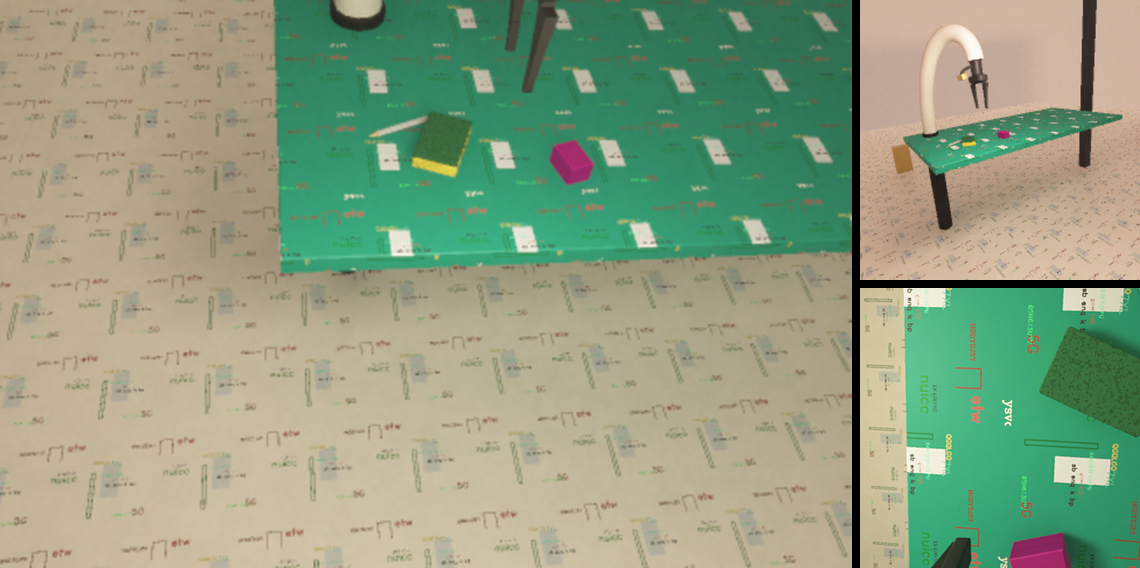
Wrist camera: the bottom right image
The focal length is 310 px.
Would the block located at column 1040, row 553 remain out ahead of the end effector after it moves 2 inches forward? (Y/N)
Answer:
Y.
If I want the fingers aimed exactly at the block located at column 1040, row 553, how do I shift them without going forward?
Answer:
0.3 inches left and 3.3 inches down.
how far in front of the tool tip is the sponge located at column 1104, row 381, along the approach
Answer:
5.4 inches.
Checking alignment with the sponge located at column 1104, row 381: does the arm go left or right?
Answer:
Right.
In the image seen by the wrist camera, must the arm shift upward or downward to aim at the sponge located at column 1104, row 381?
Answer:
Up.
